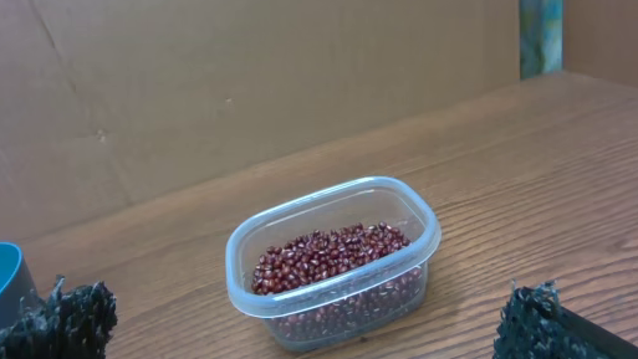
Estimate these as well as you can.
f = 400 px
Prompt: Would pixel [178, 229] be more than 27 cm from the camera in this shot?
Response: yes

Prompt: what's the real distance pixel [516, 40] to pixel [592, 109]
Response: 18.3 cm

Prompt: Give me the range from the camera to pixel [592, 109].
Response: 52.4 cm

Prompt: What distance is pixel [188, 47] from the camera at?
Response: 54.7 cm

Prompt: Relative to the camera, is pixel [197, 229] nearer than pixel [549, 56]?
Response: yes

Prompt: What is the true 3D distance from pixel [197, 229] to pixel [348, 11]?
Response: 36.7 cm

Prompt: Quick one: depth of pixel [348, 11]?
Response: 57.0 cm

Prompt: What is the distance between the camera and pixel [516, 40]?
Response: 64.3 cm

